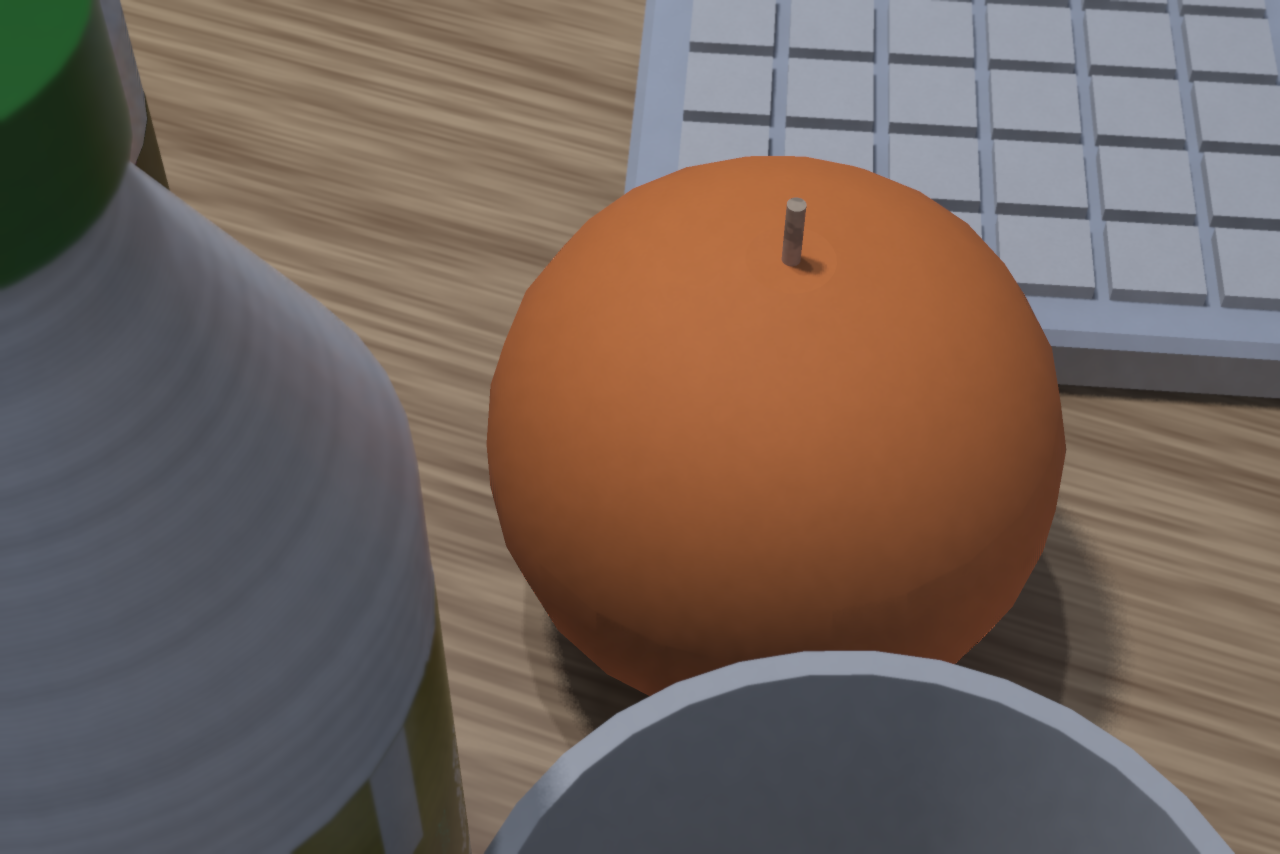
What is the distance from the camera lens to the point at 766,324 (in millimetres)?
250

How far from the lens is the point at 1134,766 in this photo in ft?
0.671

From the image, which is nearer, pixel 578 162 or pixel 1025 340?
pixel 1025 340

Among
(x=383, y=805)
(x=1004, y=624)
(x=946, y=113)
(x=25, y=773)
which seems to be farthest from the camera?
(x=946, y=113)

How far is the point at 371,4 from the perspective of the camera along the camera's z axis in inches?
15.87

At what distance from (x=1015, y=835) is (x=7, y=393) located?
0.131 meters

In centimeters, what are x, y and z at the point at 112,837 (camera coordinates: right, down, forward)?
(-4.1, 3.2, 15.3)

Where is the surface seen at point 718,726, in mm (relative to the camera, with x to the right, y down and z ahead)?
(9, 33, 213)

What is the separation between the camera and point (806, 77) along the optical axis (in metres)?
0.365

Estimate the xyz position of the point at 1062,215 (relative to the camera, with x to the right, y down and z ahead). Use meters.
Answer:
(0.075, -0.038, 0.347)

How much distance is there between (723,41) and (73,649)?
251 mm

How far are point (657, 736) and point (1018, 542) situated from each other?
74 mm

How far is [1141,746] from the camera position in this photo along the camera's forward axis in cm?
29.8

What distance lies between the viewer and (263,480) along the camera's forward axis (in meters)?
0.152

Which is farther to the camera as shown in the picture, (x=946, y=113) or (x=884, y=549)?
(x=946, y=113)

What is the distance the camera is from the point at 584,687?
0.997 feet

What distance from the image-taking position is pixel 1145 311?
1.096ft

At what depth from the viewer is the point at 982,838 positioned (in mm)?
224

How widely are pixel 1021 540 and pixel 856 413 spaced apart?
34 millimetres

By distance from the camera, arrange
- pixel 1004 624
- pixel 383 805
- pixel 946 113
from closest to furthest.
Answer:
pixel 383 805
pixel 1004 624
pixel 946 113

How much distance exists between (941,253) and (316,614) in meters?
0.130

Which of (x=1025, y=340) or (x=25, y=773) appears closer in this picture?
(x=25, y=773)
